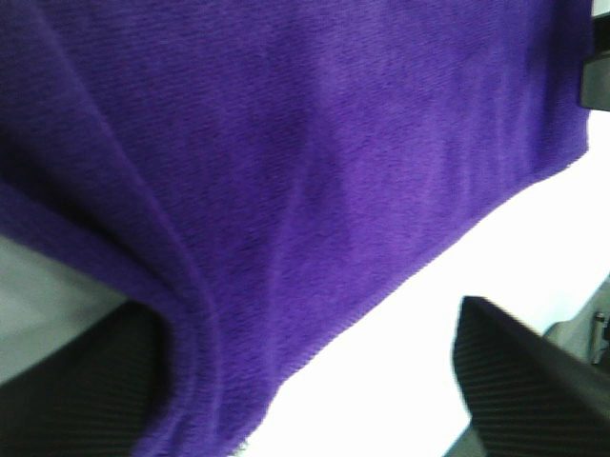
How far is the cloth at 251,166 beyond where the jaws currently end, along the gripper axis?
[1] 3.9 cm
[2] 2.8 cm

2

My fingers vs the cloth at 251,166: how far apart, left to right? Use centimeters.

1.4 cm left.

